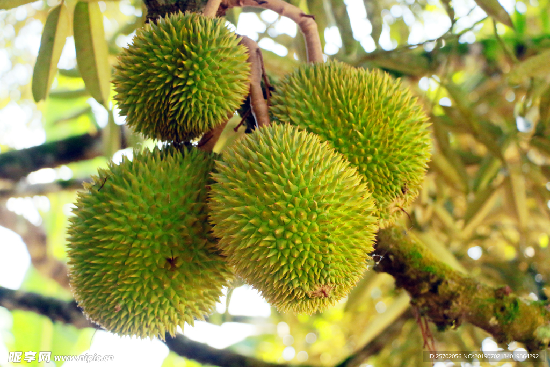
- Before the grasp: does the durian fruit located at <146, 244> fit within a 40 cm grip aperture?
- Yes
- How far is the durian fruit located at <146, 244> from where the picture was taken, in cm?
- 51.7 cm
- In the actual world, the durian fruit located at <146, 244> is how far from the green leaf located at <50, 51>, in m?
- 0.296 m
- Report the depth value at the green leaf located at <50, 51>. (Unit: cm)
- 63.4 cm
